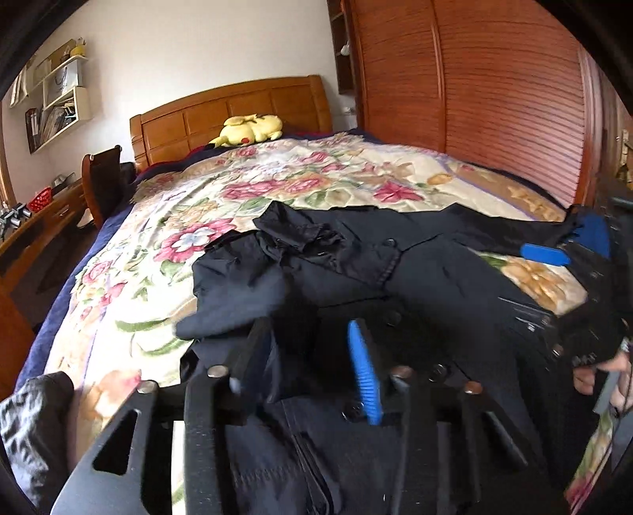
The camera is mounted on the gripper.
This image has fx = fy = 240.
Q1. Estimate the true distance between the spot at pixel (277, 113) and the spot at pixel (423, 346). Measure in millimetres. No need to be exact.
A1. 1748

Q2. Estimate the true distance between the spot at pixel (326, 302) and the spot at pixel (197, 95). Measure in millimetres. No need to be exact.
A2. 1730

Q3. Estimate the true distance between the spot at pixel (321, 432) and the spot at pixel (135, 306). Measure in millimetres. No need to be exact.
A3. 378

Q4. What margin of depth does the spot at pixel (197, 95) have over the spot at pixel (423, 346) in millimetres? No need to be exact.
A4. 1005

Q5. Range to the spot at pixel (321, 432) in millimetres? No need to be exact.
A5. 181

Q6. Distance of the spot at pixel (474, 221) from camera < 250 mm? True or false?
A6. false

